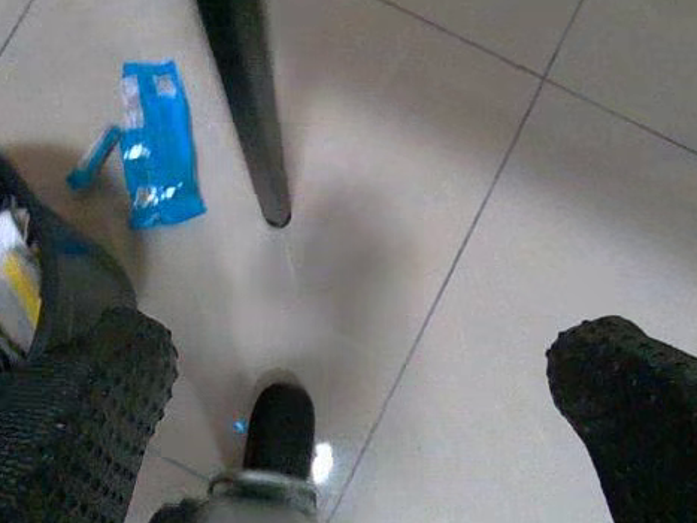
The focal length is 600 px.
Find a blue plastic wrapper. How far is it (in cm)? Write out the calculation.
Pixel: (157, 147)
Edge pixels: (148, 62), (168, 223)
Span in the image = sqrt((168 - 148)**2 + (223 - 62)**2) = 162 px
Actual span ~ 17.7 cm
Distance from the camera = focal length * actual span / span in the image = 600 * 17.7 / 162 = 65.6 cm
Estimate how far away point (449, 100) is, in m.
0.649
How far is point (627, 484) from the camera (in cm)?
8.3
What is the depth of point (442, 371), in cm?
61.9
